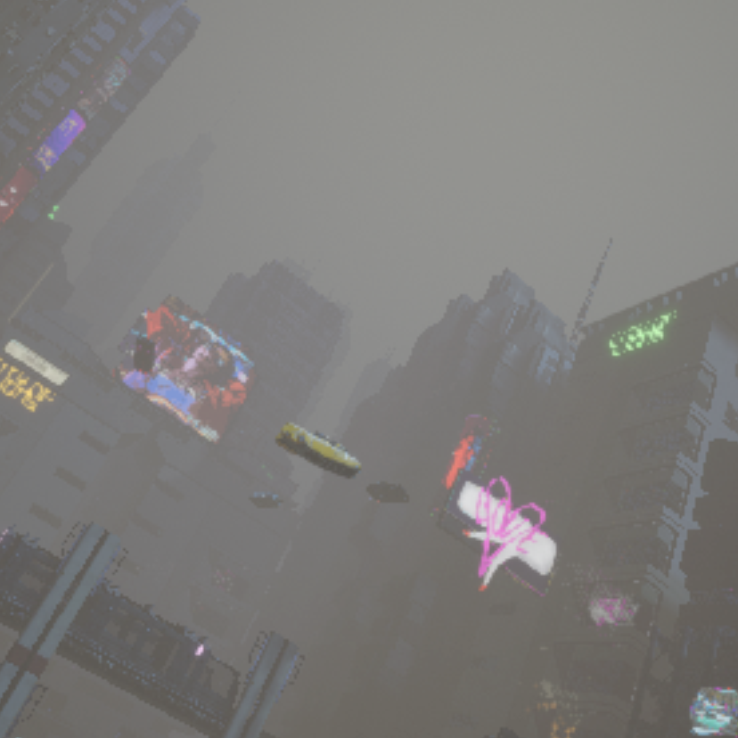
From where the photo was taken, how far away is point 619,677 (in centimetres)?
7140

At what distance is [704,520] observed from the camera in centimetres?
6777

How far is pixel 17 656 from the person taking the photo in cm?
4827

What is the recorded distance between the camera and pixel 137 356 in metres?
77.6

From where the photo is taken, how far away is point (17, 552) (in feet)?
167

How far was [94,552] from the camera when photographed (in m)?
51.9

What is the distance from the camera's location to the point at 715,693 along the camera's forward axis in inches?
2165

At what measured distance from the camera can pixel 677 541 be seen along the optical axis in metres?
78.4

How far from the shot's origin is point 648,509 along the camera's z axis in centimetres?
8006
